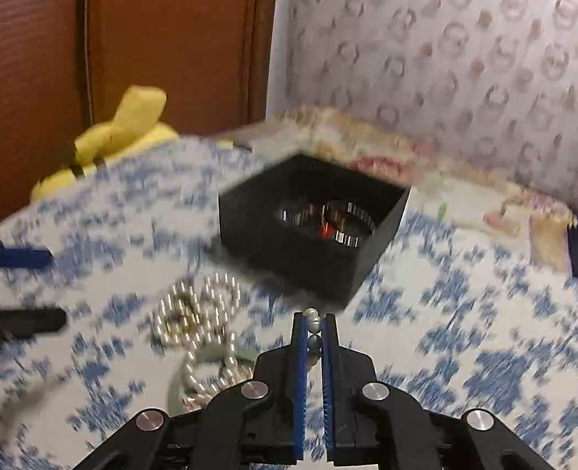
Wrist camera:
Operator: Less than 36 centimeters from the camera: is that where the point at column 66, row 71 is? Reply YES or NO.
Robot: NO
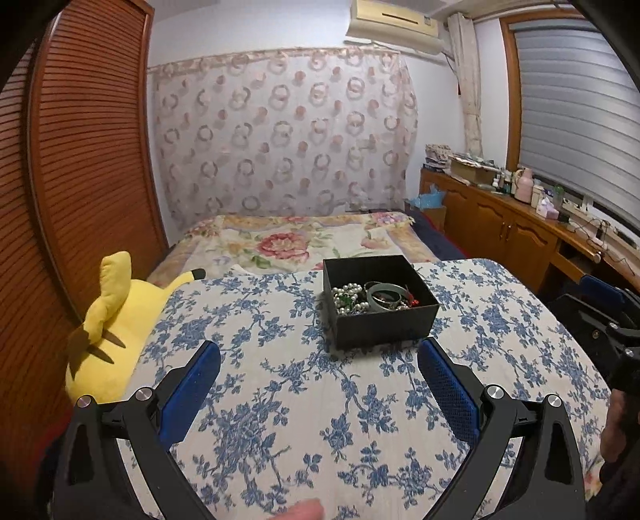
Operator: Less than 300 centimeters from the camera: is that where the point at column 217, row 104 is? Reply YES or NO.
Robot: YES
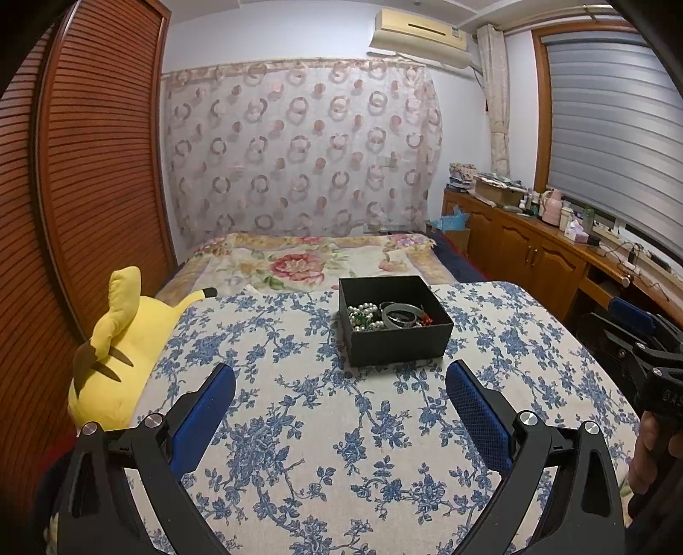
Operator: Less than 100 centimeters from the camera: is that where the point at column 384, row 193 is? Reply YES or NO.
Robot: NO
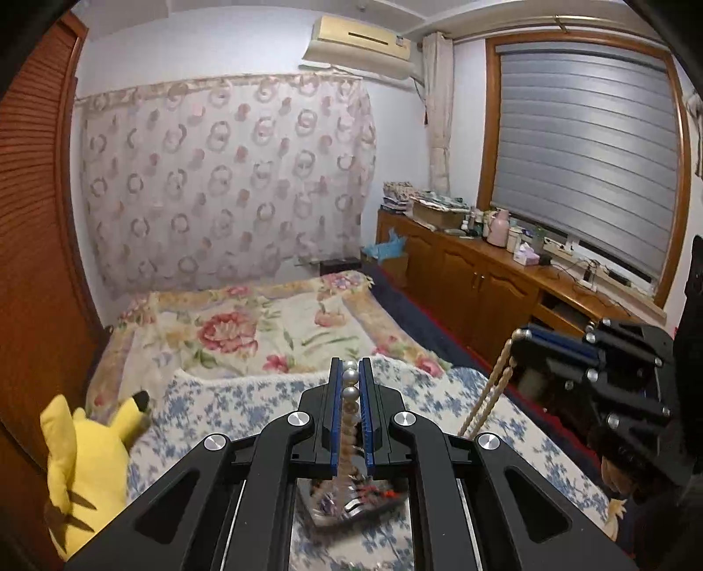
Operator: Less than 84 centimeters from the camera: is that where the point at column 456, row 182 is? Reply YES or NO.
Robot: NO
